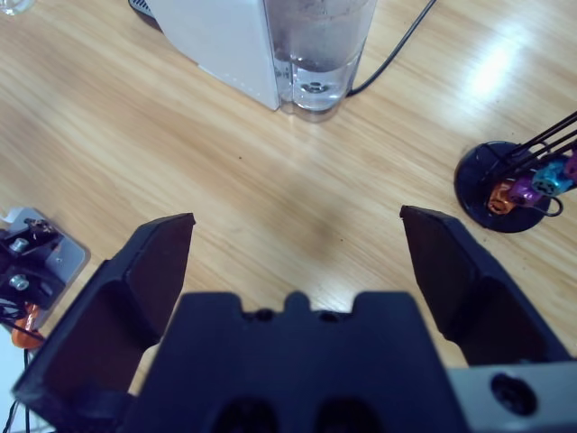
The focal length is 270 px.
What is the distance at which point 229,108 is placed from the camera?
1.132 feet

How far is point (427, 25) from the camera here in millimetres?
356

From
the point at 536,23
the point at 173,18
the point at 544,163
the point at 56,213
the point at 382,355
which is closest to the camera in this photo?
the point at 382,355

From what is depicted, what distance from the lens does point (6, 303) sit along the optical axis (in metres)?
0.27

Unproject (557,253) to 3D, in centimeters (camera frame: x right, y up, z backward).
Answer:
(30.2, -2.9, -30.3)

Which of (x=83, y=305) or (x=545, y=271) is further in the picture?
(x=545, y=271)

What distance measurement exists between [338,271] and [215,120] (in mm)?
245

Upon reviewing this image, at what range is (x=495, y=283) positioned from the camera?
6.9 cm

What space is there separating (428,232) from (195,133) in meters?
0.33

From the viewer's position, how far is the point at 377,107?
0.34 meters

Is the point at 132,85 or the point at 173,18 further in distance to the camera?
the point at 132,85

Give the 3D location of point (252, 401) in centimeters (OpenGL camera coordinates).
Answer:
(-0.7, -2.7, -4.2)

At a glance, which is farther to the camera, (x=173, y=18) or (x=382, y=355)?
(x=173, y=18)

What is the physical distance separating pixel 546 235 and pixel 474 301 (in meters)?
0.34

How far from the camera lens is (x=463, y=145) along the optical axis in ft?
1.07

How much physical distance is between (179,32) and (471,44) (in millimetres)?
371

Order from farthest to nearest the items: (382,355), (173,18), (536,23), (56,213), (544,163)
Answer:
(536,23) → (56,213) → (173,18) → (544,163) → (382,355)

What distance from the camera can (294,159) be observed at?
13.03 inches

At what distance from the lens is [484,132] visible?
1.082 ft

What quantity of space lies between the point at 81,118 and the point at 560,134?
24.27 inches

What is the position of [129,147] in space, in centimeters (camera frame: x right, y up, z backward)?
(-21.2, 10.4, -34.0)

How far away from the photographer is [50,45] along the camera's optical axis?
0.37 m

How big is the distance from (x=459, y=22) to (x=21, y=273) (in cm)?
61.7
